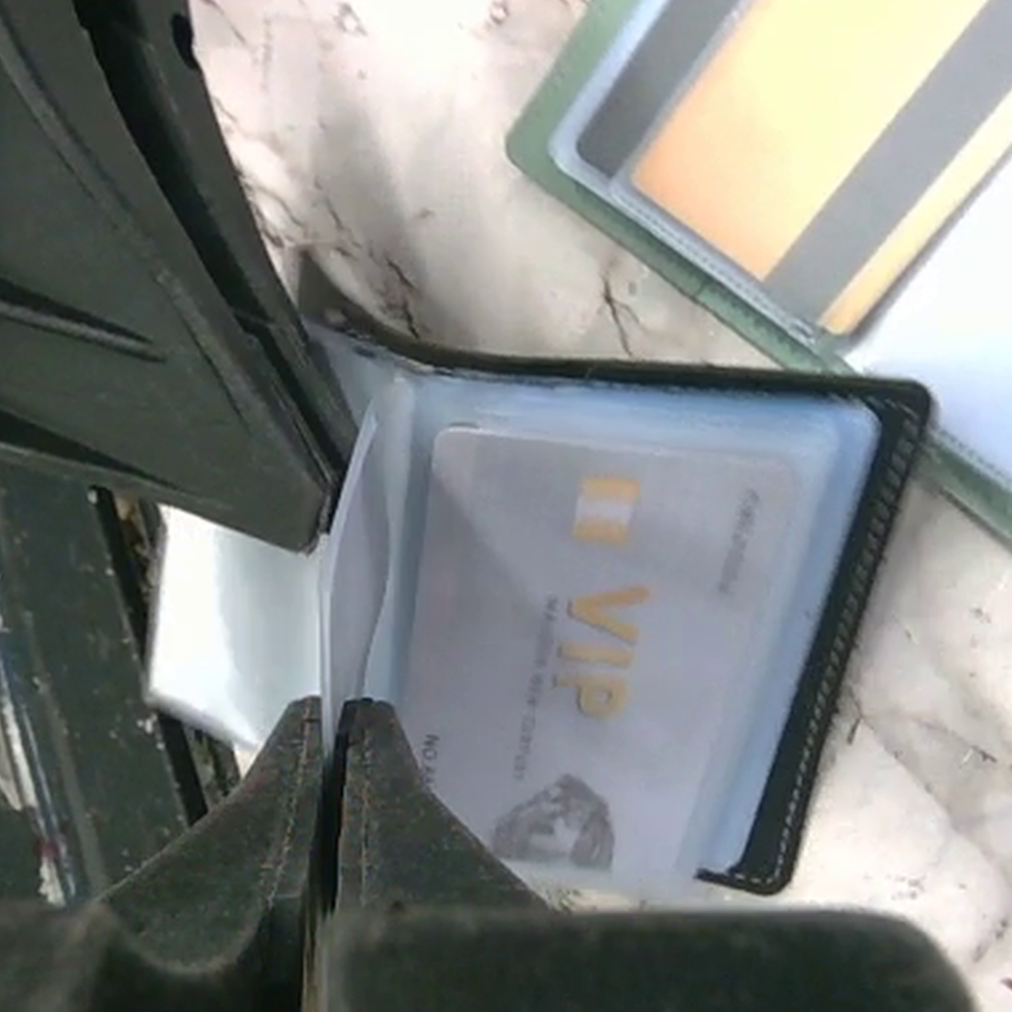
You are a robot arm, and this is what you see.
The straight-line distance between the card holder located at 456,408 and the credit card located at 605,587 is 36 millimeters.
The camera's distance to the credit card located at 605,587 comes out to 161 millimeters.
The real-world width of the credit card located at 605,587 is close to 56 millimeters.
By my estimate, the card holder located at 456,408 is 155 millimeters from the camera.
